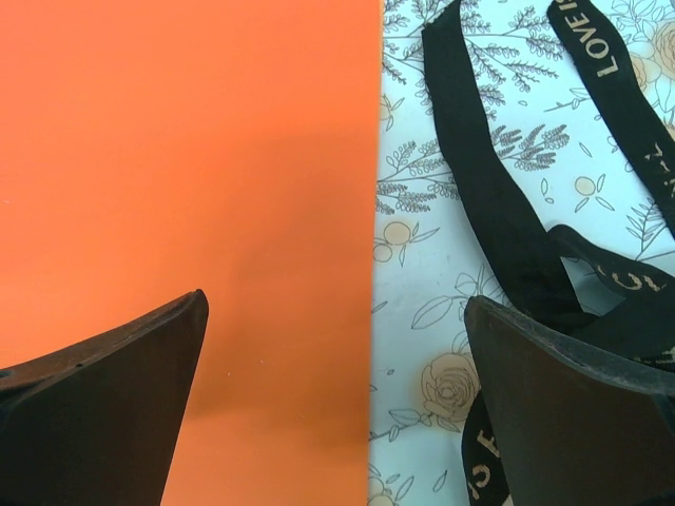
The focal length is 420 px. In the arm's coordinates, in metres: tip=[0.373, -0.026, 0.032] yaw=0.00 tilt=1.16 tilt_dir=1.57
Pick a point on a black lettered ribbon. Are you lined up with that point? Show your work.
Black lettered ribbon: at (496, 201)
Spot straight below the gripper: (335, 313)
Offset right in the image ≈ 0.069 m
Offset up in the image ≈ 0.047 m
Image right, in the arm's axes = (cos(yaw), sin(yaw)) = (cos(0.00), sin(0.00)) = (1.000, 0.000)
Image up, in the arm's axes = (-sin(yaw), cos(yaw)) = (0.000, 1.000)
Move = offset right × image right + offset up × image up = 0.069 × (1.000, 0.000) + 0.047 × (0.000, 1.000) = (0.069, 0.047) m
New position = tip + move = (0.373, -0.026) + (0.069, 0.047) = (0.442, 0.021) m
Distance to move = √(0.069² + 0.047²) = 0.083 m
Lined up (within 0.02 m)? 0.083 ≥ 0.02, so no
